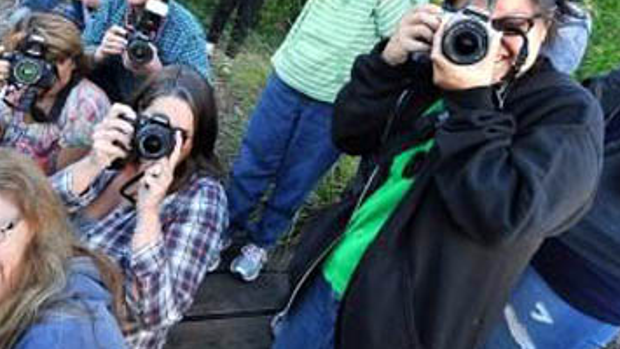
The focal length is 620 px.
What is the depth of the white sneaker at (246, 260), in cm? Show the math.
Edges: (258, 246), (239, 279)
Actual span across the line of sight ~ 17.6 cm
Apparent span = sqrt((258 - 239)**2 + (279 - 246)**2) = 38 px
Distance from the camera = focal length * actual span / apparent span = 620 * 17.6 / 38 = 287.2 cm
